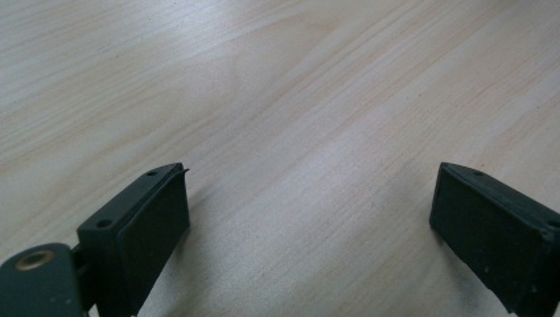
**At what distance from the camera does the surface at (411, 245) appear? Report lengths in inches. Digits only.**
3.9

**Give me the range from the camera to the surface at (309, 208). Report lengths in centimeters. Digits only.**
10.7

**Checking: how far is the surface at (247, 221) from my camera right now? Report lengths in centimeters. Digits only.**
10.4

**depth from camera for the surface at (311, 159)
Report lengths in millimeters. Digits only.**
116

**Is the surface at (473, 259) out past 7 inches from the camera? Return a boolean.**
false

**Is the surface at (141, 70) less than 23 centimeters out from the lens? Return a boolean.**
true

